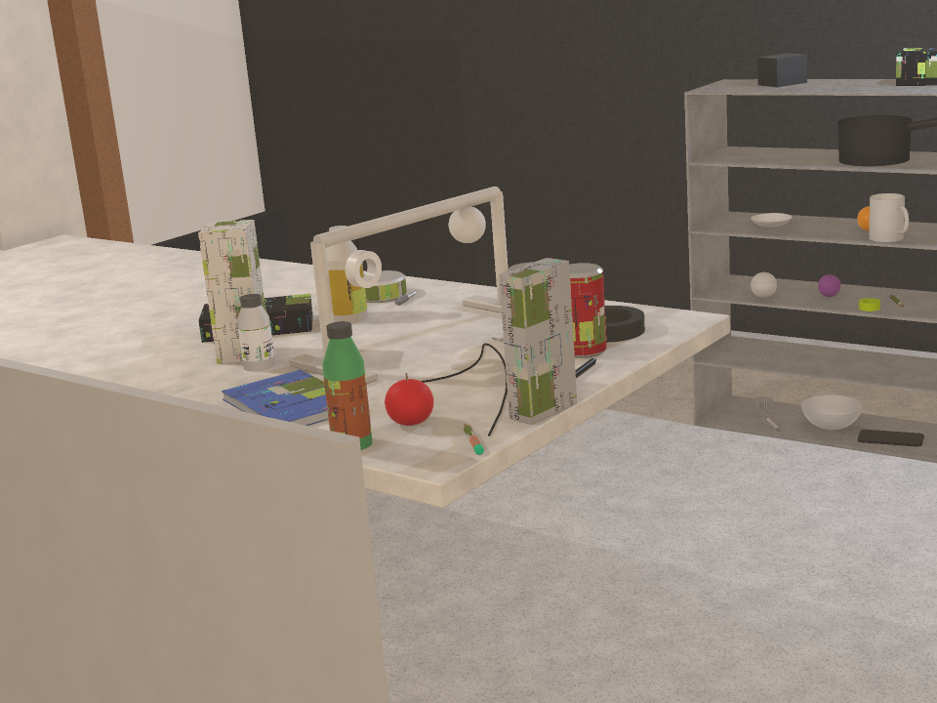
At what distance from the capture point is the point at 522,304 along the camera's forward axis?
159.1 cm

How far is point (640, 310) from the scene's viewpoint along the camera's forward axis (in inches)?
77.97

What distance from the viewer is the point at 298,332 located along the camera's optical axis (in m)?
2.096

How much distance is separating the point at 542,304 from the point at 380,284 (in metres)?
0.647

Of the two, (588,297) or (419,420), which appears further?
(588,297)

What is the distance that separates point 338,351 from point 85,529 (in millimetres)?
412

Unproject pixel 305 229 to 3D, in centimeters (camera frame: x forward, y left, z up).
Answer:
(533.6, 65.0, 48.6)

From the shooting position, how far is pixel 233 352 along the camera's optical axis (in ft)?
6.456

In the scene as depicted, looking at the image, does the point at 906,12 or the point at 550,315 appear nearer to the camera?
the point at 550,315

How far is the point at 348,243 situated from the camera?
210.2 centimetres

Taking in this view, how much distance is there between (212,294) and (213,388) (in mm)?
153

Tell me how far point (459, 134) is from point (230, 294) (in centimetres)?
293.7

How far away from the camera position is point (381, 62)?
4877 mm

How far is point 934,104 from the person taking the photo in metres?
3.813

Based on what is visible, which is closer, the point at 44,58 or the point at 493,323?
the point at 493,323

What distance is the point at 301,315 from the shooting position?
2.088 meters

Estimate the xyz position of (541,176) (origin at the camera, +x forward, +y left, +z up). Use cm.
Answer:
(463.4, -25.3, 60.9)
